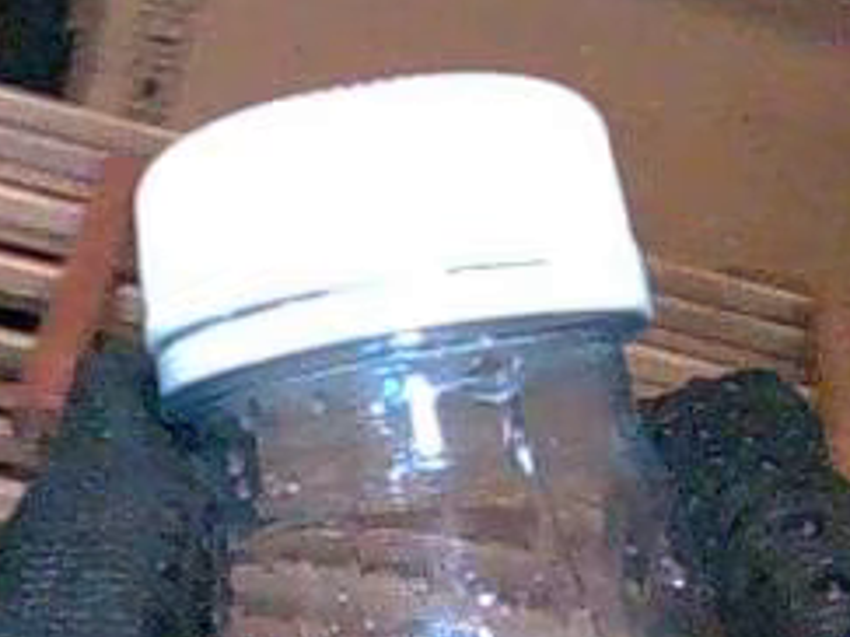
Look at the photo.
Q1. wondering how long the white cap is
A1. roughly 3 cm

